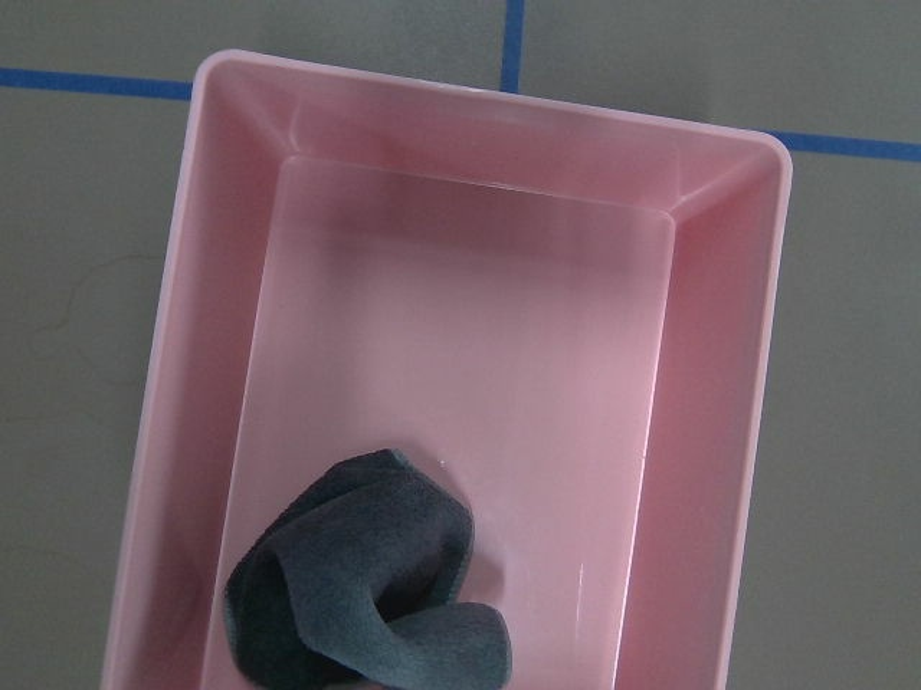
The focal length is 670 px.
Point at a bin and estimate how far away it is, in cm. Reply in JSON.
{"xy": [216, 360], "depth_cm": 31.9}
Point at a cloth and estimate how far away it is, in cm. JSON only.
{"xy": [367, 590], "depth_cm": 27.9}
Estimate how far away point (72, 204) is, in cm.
36.4
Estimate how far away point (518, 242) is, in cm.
36.9
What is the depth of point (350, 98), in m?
0.288
